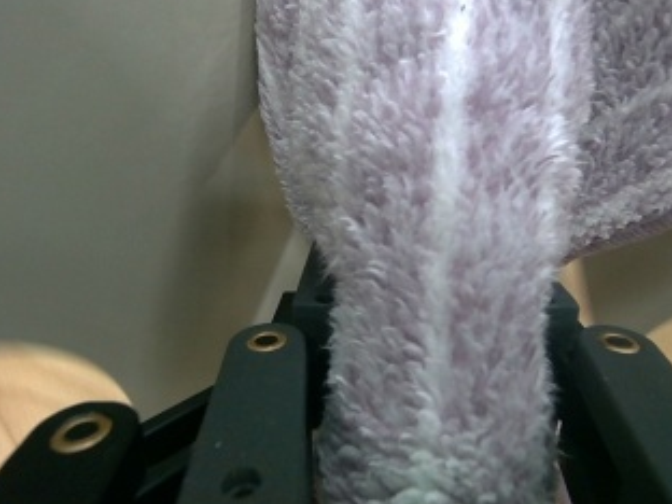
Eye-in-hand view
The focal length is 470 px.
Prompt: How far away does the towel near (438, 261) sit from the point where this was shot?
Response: 0.068 meters

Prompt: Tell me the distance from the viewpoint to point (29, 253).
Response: 0.164 meters

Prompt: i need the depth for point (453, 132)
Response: 0.071 meters

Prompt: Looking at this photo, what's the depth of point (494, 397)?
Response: 0.065 meters

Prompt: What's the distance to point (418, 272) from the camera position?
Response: 0.068 meters

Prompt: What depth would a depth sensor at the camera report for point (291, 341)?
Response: 0.074 meters

